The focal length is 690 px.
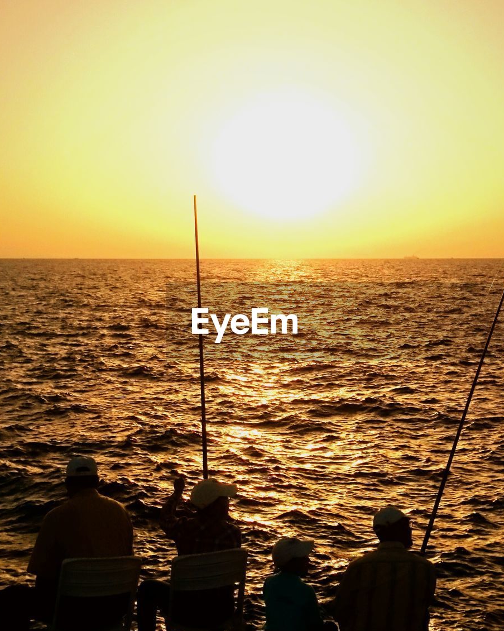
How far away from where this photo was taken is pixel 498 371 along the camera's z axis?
83.3 feet

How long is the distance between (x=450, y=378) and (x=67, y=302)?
4707 cm

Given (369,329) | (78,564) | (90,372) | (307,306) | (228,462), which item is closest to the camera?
(78,564)

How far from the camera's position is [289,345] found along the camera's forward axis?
37.3 meters

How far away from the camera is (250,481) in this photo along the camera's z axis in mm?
13092

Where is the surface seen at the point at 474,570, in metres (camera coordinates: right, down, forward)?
(3.00, 3.43, 9.24)

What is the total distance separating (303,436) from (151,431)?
3.71 metres

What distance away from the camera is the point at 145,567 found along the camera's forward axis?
356 inches

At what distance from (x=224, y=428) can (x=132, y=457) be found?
381cm

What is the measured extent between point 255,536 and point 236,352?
24.3 meters

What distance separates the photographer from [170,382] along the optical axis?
24213mm

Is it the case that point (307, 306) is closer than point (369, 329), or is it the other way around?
point (369, 329)

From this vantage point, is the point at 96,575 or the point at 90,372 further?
the point at 90,372

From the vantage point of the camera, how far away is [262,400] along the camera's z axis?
21.6 metres

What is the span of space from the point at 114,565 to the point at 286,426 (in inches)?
538

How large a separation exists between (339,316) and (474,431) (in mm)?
37433

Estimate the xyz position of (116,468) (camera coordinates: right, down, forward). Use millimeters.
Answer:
(-2675, 3025, 13591)

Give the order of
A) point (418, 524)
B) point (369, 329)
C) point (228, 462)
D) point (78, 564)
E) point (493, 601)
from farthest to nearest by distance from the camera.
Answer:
point (369, 329) → point (228, 462) → point (418, 524) → point (493, 601) → point (78, 564)

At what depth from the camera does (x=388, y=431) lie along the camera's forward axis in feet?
56.1

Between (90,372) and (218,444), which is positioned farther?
(90,372)

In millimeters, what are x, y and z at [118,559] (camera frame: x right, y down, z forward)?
(-862, 1576, 4432)

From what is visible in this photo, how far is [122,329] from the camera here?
1678 inches

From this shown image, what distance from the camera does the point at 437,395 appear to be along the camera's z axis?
21344mm
